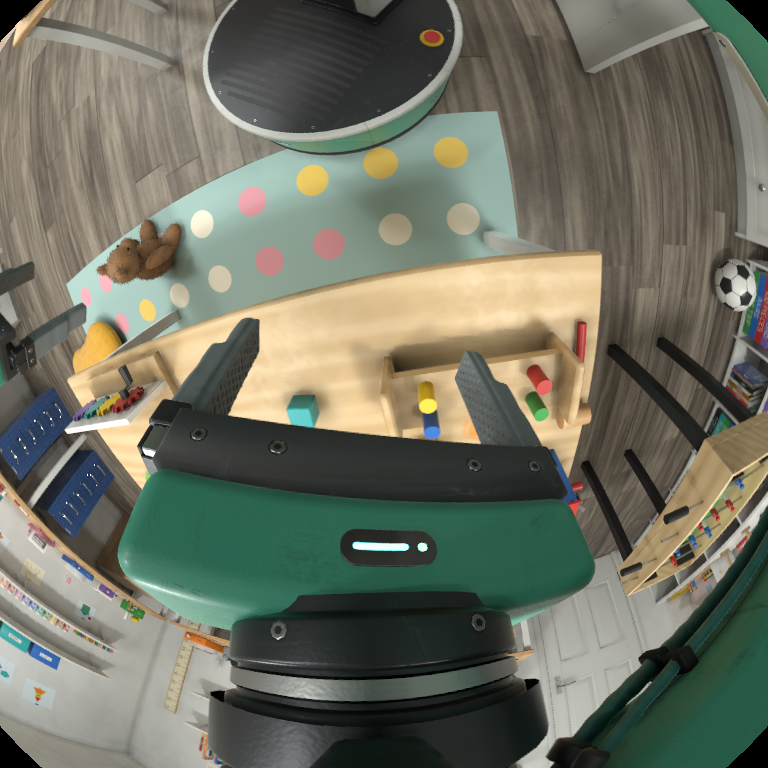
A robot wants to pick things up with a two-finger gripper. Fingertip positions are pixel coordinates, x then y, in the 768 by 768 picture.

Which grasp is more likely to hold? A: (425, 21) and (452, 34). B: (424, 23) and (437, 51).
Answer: B

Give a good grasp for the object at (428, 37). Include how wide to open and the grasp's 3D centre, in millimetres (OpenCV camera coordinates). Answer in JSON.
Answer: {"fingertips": [[417, 32], [445, 43]], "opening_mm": 62, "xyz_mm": [94, -687, 329]}

